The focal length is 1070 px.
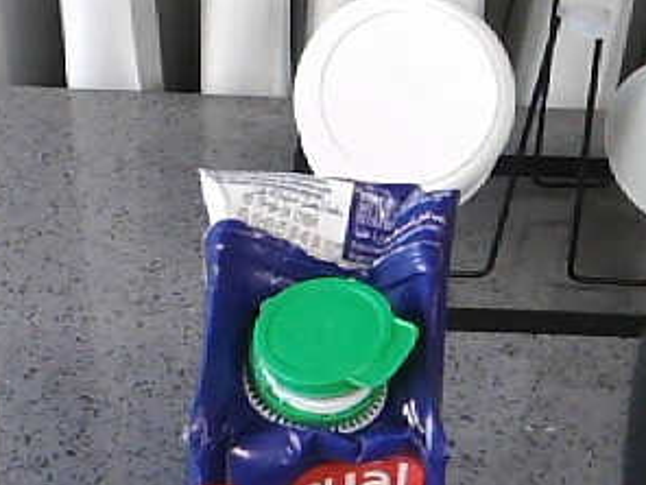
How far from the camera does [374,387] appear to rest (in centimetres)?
21.8

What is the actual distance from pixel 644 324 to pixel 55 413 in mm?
268

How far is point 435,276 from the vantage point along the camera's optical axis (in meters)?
0.241

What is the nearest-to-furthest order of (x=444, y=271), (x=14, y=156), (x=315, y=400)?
(x=315, y=400), (x=444, y=271), (x=14, y=156)

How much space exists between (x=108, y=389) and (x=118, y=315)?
4.6 centimetres

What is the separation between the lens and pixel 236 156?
616 mm

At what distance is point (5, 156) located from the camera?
0.607 m

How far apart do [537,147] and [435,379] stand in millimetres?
379

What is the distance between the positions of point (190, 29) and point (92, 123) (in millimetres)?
87

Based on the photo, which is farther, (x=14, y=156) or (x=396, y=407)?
(x=14, y=156)

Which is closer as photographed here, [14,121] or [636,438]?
[636,438]

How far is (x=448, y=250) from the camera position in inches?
9.95

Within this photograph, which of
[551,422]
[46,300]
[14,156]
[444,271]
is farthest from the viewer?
[14,156]

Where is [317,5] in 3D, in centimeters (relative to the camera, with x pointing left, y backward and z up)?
(0.3, -60.4, 13.6)

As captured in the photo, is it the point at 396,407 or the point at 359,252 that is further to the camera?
the point at 359,252

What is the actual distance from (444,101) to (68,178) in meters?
0.265

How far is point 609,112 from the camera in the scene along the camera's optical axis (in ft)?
1.606

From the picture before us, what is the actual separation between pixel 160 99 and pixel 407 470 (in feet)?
1.527

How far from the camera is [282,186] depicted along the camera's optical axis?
25.5 centimetres

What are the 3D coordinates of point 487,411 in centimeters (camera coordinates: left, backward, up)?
(-7.2, -47.3, -7.3)

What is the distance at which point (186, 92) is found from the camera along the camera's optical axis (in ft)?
2.262

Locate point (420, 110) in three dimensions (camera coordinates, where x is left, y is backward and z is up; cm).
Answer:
(-3.7, -40.8, 5.1)

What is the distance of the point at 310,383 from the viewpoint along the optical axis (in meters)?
0.219
